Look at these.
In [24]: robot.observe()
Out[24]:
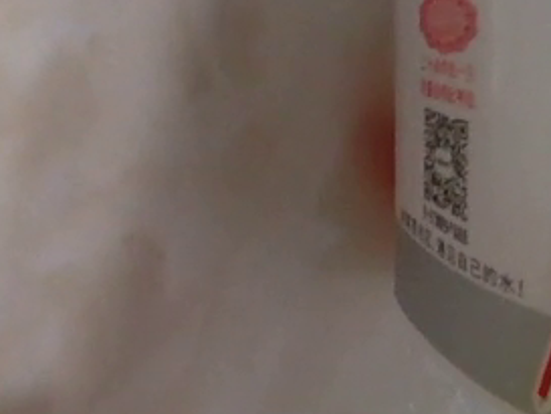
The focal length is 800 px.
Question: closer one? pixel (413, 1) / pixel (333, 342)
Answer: pixel (413, 1)

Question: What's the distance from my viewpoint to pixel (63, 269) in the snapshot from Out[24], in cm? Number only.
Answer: 10

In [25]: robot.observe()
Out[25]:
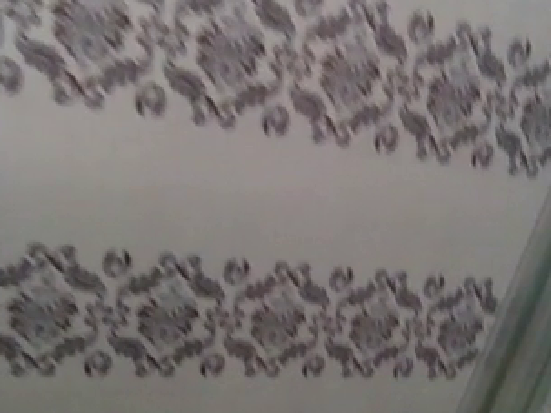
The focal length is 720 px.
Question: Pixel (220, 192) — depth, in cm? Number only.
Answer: 34

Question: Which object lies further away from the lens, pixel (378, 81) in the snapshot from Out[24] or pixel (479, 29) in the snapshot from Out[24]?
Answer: pixel (378, 81) in the snapshot from Out[24]

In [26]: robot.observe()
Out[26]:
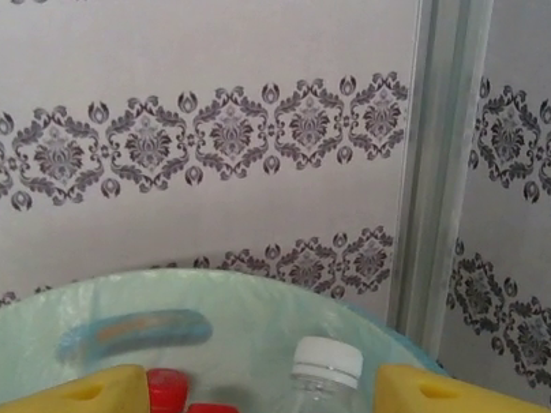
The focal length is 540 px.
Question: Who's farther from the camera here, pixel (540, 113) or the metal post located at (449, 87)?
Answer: metal post located at (449, 87)

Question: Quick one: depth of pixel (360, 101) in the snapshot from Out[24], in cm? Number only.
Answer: 12

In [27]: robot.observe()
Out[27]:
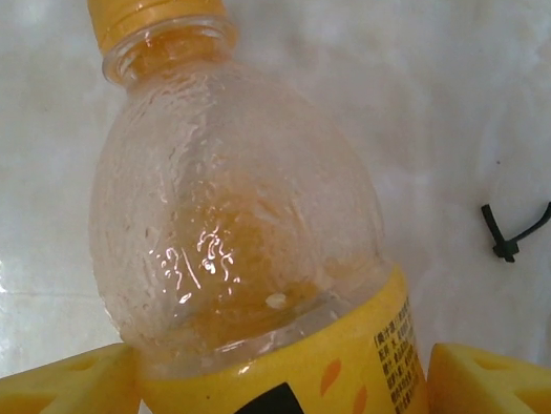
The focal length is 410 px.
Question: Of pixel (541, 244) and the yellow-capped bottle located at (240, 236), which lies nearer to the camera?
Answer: yellow-capped bottle located at (240, 236)

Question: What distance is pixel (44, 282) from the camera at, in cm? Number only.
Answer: 12

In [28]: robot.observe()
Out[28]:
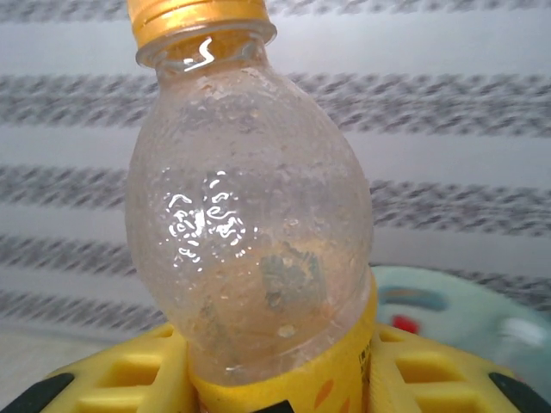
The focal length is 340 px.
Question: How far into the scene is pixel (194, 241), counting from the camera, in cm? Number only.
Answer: 7

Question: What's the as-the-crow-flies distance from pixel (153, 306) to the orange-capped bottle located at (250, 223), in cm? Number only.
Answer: 62

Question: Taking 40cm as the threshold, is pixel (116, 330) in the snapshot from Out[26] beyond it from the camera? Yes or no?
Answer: no

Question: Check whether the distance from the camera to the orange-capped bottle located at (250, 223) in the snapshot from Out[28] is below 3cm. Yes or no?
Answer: no

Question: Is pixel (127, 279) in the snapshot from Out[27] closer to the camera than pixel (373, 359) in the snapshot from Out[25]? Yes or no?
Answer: yes

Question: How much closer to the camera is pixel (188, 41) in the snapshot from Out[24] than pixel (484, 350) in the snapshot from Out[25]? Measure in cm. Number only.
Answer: 34

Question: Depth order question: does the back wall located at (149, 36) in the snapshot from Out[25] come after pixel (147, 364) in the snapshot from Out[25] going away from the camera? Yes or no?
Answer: no

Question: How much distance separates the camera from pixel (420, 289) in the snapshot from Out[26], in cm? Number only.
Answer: 48

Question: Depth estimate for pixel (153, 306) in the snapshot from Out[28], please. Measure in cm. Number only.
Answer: 62

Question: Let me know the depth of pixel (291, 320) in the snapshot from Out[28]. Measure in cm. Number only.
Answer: 7

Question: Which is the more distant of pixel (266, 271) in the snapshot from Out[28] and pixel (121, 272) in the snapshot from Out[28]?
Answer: pixel (121, 272) in the snapshot from Out[28]

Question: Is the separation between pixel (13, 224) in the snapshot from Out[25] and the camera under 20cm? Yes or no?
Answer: no

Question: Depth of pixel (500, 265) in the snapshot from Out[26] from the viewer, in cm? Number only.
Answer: 41

